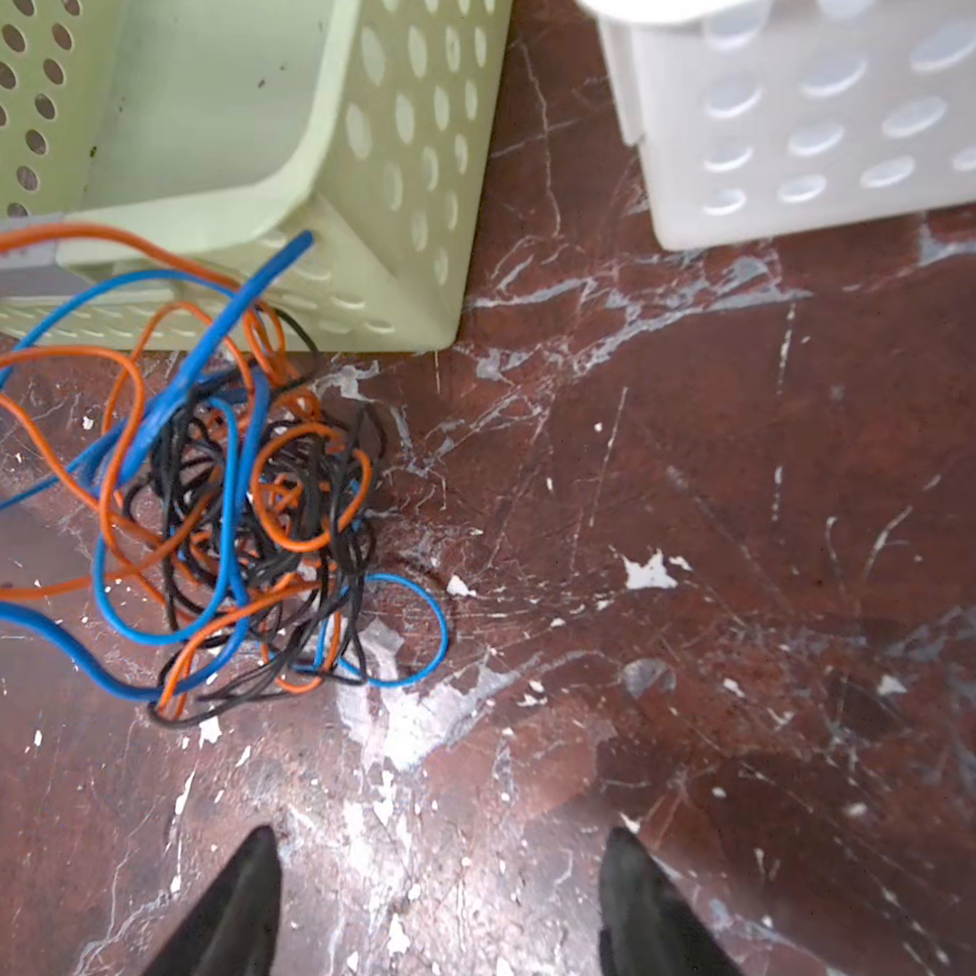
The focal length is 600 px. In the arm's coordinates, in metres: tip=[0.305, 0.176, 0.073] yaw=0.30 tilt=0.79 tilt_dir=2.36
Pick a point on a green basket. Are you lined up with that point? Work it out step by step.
Green basket: at (207, 112)
Where the gripper would land if lowered straight down: (533, 776)
Error right in the image ≈ -0.119 m
Error up in the image ≈ 0.223 m
Image right, in the arm's axes = (cos(yaw), sin(yaw)) = (cos(0.30), sin(0.30)) = (0.955, 0.296)
Image up, in the arm's axes = (-sin(yaw), cos(yaw)) = (-0.296, 0.955)
Move = error right × image right + error up × image up = -0.119 × (0.955, 0.296) + 0.223 × (-0.296, 0.955) = (-0.180, 0.178) m
Target = tip + move = (0.305, 0.176) + (-0.180, 0.178) = (0.125, 0.354) m
Distance to move = √((-0.180)² + 0.178²) = 0.253 m
Lined up (within 0.02 m)? 0.253 ≥ 0.02, so no
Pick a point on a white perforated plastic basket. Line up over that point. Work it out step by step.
White perforated plastic basket: at (818, 100)
Where the gripper would land if lowered straight down: (533, 776)
Error right in the image ≈ 0.068 m
Error up in the image ≈ 0.116 m
Image right, in the arm's axes = (cos(yaw), sin(yaw)) = (cos(0.30), sin(0.30)) = (0.955, 0.296)
Image up, in the arm's axes = (-sin(yaw), cos(yaw)) = (-0.296, 0.955)
Move = error right × image right + error up × image up = 0.068 × (0.955, 0.296) + 0.116 × (-0.296, 0.955) = (0.031, 0.131) m
Target = tip + move = (0.305, 0.176) + (0.031, 0.131) = (0.336, 0.307) m
Distance to move = √(0.031² + 0.131²) = 0.135 m
Lined up before the move (within 0.02 m)? 0.135 ≥ 0.02, so no
